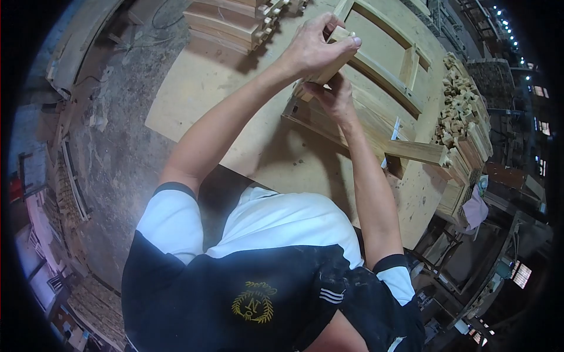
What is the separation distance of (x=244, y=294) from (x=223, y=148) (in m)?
0.21

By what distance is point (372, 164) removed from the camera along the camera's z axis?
1.085 feet

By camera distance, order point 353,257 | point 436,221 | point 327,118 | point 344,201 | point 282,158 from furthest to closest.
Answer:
1. point 436,221
2. point 344,201
3. point 282,158
4. point 327,118
5. point 353,257

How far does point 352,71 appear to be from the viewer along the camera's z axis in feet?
1.53

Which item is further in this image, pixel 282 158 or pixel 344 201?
pixel 344 201

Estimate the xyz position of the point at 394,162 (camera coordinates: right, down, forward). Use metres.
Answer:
(0.357, -0.053, 0.506)

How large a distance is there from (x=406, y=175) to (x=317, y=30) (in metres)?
0.61

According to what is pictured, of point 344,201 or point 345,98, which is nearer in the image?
point 345,98

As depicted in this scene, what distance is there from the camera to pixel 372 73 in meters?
0.45

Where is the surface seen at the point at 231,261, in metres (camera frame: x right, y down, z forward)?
(-0.063, 0.098, 0.193)

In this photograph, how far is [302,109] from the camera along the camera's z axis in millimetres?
445

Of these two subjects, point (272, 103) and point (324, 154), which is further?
point (324, 154)

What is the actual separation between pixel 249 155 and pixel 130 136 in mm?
1345

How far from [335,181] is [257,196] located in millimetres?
239

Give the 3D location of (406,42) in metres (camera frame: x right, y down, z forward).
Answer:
(0.490, -0.550, 0.440)

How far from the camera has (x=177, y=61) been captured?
1.262ft

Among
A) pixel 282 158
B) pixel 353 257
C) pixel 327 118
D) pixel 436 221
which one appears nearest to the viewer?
pixel 353 257

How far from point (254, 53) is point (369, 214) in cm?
50.5

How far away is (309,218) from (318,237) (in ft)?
0.14

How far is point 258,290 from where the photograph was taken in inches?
6.30

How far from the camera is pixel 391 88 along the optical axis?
0.47m

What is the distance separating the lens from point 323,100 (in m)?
0.33

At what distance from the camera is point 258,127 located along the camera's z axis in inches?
18.74
